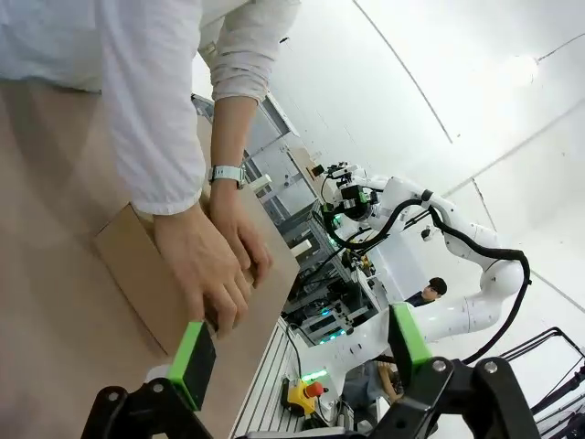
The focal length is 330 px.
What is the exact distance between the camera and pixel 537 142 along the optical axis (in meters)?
3.573

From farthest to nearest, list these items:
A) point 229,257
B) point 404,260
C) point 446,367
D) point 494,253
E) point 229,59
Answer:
1. point 404,260
2. point 494,253
3. point 229,59
4. point 229,257
5. point 446,367

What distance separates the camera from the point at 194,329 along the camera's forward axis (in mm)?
131

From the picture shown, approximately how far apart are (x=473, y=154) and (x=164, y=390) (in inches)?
179.18

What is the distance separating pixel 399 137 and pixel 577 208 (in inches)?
108.76

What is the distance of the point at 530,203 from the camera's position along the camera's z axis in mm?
3765

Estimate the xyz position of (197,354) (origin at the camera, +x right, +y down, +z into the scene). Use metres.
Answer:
(-0.038, 0.052, 0.123)

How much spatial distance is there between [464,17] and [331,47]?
191.9cm

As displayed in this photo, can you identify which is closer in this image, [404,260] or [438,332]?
[438,332]

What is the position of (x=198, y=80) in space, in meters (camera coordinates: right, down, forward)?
(-0.371, -0.565, 1.187)

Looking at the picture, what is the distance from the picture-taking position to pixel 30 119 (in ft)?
1.111

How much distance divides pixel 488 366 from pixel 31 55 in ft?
1.922

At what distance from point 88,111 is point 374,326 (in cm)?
89.1

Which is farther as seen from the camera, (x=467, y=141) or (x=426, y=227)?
(x=467, y=141)

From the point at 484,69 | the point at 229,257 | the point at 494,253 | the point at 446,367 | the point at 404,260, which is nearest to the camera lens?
the point at 446,367

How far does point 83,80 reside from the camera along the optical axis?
446 mm

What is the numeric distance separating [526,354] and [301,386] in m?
2.633

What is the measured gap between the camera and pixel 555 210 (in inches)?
145.81

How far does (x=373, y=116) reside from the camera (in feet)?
13.081

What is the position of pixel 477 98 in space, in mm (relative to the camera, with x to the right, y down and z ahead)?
(2416, -1648, 3647)

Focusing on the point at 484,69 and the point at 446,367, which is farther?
the point at 484,69

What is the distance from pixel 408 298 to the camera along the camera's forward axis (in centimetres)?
249.4

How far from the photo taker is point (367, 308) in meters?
2.635
